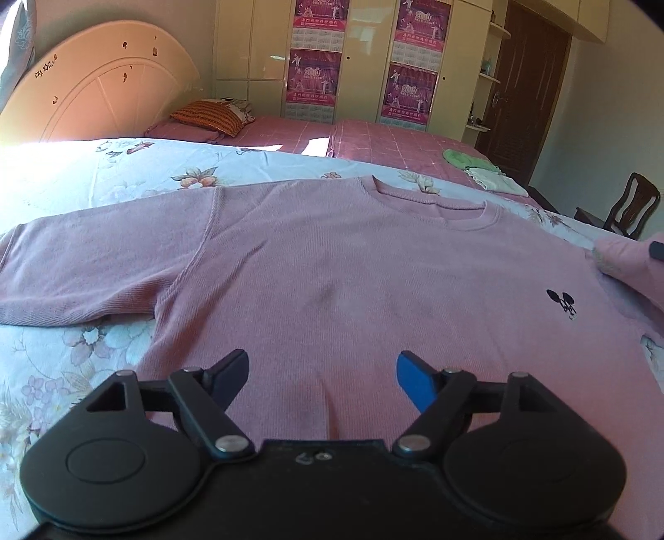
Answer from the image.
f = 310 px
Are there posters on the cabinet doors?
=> Yes, several.
Say which is more distant from the camera: the floral bedsheet at (83,175) or the pink knit sweater at (353,266).
=> floral bedsheet
In terms of distance to the camera, which is greater: the surface at (164,281) or the cream headboard at (104,92)?
=> cream headboard at (104,92)
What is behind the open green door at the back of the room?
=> The door is brown and closed.
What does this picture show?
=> A black two-jawed gripper is in front of a pink long-sleeved top spread out on a bed, with cabinets, posters and a door in the background.
